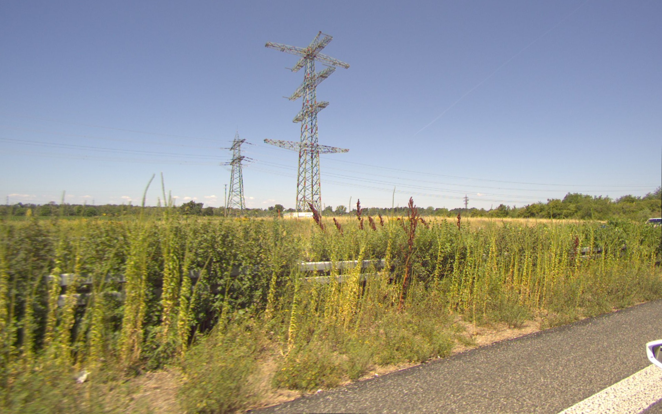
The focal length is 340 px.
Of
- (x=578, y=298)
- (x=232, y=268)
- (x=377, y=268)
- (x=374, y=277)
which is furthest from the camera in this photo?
(x=578, y=298)

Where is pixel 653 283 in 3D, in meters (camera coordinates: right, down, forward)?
(6.24, 1.38, 6.62)

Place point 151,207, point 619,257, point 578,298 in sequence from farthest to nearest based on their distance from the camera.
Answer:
point 619,257 > point 578,298 > point 151,207

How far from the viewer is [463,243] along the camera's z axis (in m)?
5.47

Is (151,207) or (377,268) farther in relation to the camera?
(377,268)

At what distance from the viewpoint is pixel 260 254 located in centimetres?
416

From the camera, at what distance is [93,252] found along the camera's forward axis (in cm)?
366

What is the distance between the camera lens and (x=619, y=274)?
672 cm

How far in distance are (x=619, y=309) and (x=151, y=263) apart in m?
6.66

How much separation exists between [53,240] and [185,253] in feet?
3.76

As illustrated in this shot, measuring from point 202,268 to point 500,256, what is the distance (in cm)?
518

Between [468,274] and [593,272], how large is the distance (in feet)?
9.40

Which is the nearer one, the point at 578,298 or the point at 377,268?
the point at 377,268

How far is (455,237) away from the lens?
223 inches

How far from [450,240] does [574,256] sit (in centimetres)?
423

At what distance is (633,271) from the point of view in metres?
7.32

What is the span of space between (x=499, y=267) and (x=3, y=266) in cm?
631

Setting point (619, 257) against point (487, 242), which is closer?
point (487, 242)

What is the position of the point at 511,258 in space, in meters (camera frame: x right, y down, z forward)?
(3.05, 0.82, 5.83)

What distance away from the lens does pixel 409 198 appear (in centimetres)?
486

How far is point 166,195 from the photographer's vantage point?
3612 mm

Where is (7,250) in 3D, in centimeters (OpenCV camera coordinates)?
(-276, 33, 288)

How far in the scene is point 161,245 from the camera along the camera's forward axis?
11.6 feet
